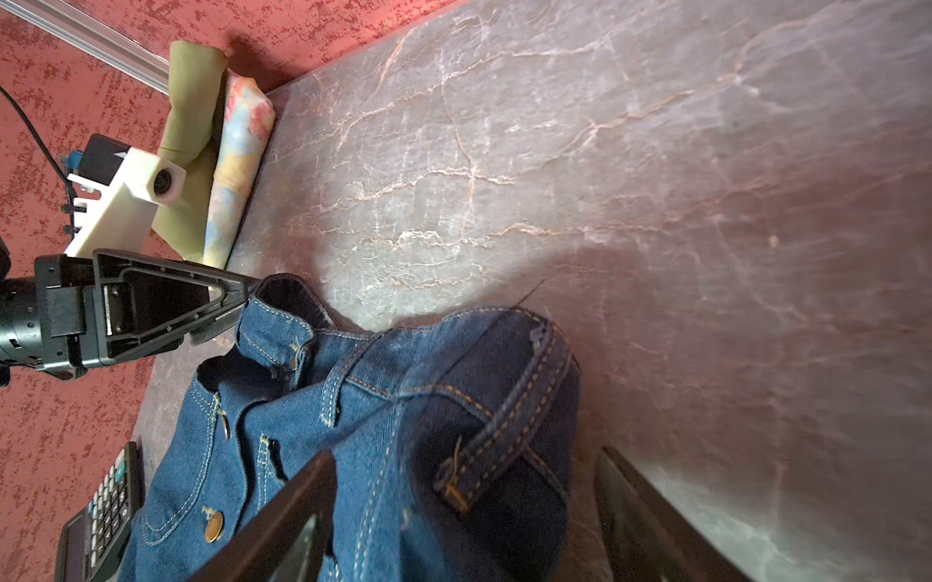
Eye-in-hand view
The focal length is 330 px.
Relative move from jaws to the denim in inches?
0.3 in left; 0.5 in up; 0.4 in forward
